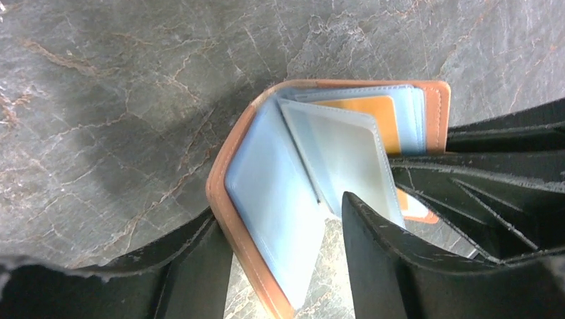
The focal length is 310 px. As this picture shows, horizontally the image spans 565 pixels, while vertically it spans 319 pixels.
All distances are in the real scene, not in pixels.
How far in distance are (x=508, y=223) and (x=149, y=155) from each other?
17.0cm

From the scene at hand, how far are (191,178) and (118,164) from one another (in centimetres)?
3.4

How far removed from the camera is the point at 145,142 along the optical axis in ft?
0.480

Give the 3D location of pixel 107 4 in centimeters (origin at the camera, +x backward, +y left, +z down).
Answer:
(-12.9, 7.2, -6.4)

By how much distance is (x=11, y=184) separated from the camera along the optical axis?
123 millimetres

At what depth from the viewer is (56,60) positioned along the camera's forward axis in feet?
0.407

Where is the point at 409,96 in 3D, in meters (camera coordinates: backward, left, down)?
(-0.127, -0.053, -0.026)

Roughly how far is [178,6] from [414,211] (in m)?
0.163

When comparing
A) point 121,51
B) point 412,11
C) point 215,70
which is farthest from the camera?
point 412,11

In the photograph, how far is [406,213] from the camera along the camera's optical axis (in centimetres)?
17.8

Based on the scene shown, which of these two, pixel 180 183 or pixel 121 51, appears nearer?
pixel 121 51

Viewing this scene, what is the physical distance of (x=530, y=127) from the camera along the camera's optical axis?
126mm

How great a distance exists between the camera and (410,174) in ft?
0.478

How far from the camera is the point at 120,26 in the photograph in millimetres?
133

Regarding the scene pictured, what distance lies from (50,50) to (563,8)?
529mm

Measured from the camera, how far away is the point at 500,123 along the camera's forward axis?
134 millimetres

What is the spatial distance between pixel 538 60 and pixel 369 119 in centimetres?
38.0

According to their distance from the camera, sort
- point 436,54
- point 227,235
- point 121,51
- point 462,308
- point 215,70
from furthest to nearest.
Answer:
point 436,54 → point 215,70 → point 121,51 → point 227,235 → point 462,308

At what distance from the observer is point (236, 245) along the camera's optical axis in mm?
116

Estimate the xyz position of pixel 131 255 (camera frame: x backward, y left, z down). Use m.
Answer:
(-0.081, 0.039, 0.025)

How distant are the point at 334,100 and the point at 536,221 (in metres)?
0.108

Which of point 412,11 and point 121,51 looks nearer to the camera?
point 121,51

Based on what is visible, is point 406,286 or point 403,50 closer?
point 406,286
